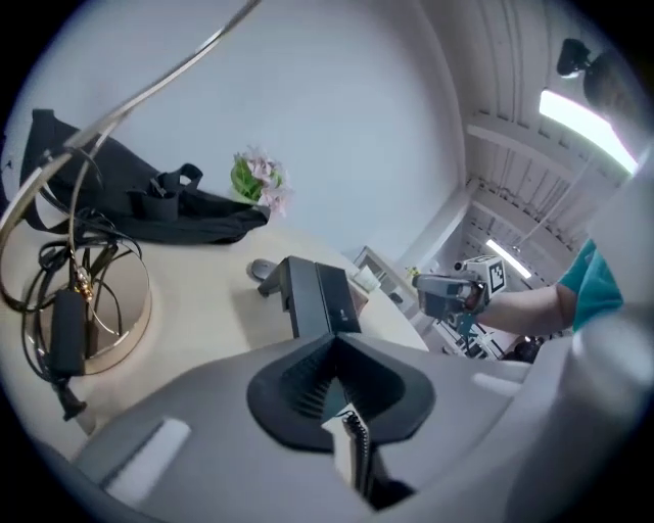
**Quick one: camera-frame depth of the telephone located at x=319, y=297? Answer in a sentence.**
The telephone located at x=319, y=297 is at a depth of 0.19m.

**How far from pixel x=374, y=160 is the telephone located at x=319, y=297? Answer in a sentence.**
The 3D distance between the telephone located at x=319, y=297 and pixel x=374, y=160 comes to 1.27m.

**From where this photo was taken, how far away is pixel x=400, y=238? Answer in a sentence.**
Relative to the camera, pixel x=400, y=238 sits at a depth of 2.07m.

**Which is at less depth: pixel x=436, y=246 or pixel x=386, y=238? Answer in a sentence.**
Comparing pixel x=436, y=246 and pixel x=386, y=238, the smaller distance from the camera belongs to pixel x=386, y=238.

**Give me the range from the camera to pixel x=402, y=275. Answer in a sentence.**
Pixel x=402, y=275 is at a depth of 1.53m.

